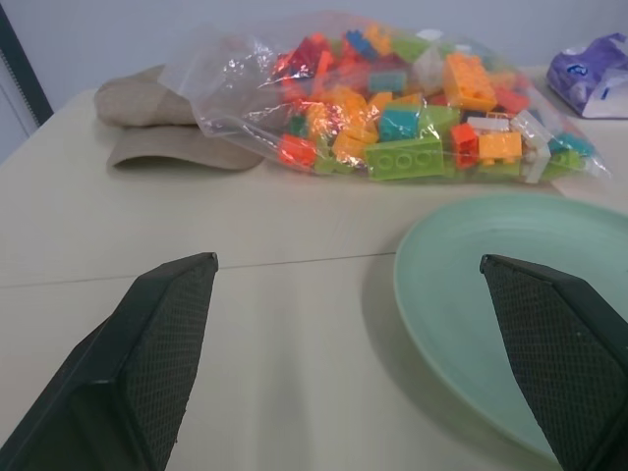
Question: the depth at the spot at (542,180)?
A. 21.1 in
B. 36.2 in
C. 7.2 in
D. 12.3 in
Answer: D

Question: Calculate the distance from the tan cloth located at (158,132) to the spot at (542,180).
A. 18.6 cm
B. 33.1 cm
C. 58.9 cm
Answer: B

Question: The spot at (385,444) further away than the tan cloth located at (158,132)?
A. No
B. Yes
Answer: A

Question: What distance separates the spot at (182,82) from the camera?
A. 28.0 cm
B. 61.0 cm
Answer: A

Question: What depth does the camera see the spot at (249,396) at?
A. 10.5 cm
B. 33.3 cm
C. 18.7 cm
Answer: C

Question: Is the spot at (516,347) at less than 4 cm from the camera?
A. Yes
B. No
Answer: B

